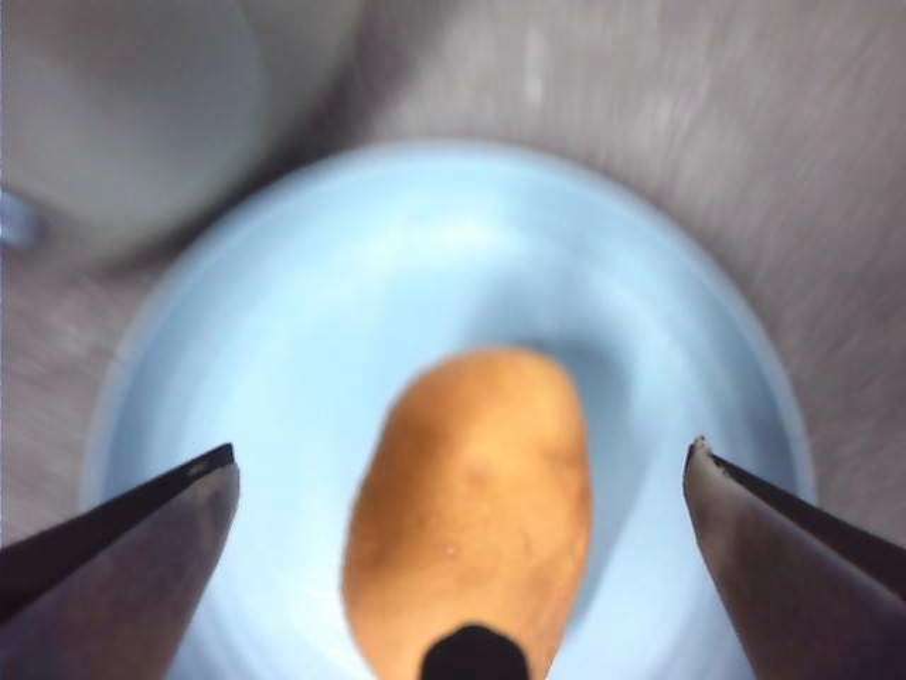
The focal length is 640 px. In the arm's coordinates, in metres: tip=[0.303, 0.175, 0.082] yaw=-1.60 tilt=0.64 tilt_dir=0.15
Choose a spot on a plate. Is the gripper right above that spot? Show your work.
Plate: at (385, 261)
Where the gripper would land: (468, 464)
Error right in the picture ~ -0.033 m
Error up in the picture ~ 0.068 m
Picture right, in the arm's axes = (cos(yaw), sin(yaw)) = (cos(-1.60), sin(-1.60)) = (-0.029, -1.000)
Picture up, in the arm's axes = (-sin(yaw), cos(yaw)) = (1.000, -0.029)
Move = error right * picture right + error up * picture up = -0.033 * (-0.029, -1.000) + 0.068 * (1.000, -0.029) = (0.069, 0.031) m
Target = tip + move = (0.303, 0.175) + (0.069, 0.031) = (0.372, 0.206) m
Distance to move = sqrt(0.069**2 + 0.031**2) = 0.076 m
Lined up (within 0.02 m)? 0.076 >= 0.02, so no
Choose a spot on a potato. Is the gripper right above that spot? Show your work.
Potato: at (470, 530)
Where the gripper would land: (468, 464)
Error right in the picture ~ 0.000 m
Error up in the picture ~ -0.014 m
Picture right, in the arm's axes = (cos(yaw), sin(yaw)) = (cos(-1.60), sin(-1.60)) = (-0.029, -1.000)
Picture up, in the arm's axes = (-sin(yaw), cos(yaw)) = (1.000, -0.029)
Move = error right * picture right + error up * picture up = 0.000 * (-0.029, -1.000) + (-0.014) * (1.000, -0.029) = (-0.014, 0.000) m
Target = tip + move = (0.303, 0.175) + (-0.014, 0.000) = (0.289, 0.175) m
Distance to move = sqrt((-0.014)**2 + 0.000**2) = 0.014 m
Lined up (within 0.02 m)? 0.014 < 0.02, so yes
